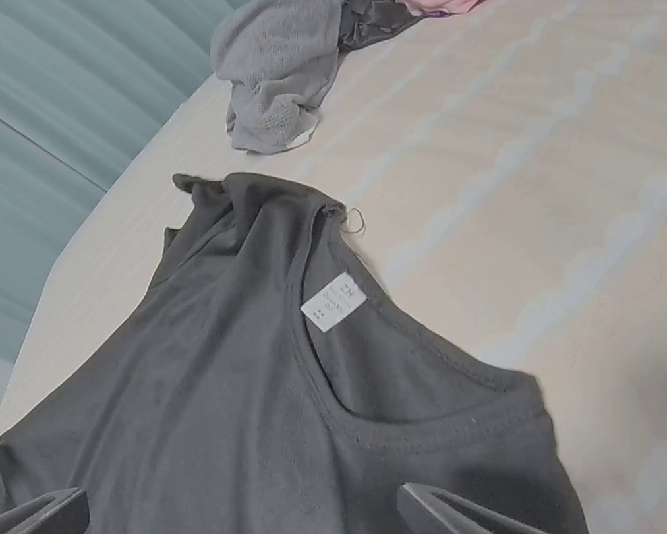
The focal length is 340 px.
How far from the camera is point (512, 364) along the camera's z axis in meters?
0.14

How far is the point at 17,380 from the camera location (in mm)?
622

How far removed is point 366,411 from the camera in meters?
0.15

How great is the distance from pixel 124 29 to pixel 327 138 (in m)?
1.36

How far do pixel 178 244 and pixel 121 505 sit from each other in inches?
9.97

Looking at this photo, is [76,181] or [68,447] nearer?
[68,447]

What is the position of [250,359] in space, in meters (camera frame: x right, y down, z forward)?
(-0.052, 0.059, 0.208)

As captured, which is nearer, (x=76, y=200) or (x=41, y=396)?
(x=41, y=396)

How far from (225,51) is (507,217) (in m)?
0.38

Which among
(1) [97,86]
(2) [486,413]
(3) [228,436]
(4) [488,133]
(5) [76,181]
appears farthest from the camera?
(5) [76,181]

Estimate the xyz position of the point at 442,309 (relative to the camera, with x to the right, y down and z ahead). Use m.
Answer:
(0.053, 0.019, 0.168)

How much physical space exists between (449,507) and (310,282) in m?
0.15

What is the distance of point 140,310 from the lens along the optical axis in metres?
0.31

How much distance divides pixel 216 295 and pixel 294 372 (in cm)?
10.7

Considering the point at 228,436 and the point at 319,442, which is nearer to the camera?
the point at 319,442

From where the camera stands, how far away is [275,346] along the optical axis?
201 millimetres

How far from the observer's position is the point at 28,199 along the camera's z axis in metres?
1.25

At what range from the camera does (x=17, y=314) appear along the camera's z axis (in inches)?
61.39

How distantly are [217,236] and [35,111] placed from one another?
1522 mm

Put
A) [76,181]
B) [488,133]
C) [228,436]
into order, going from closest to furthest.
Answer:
[228,436], [488,133], [76,181]

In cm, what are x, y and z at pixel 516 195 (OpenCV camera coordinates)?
(9.9, -3.9, 18.2)

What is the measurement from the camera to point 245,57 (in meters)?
0.35

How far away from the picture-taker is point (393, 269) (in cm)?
19.6
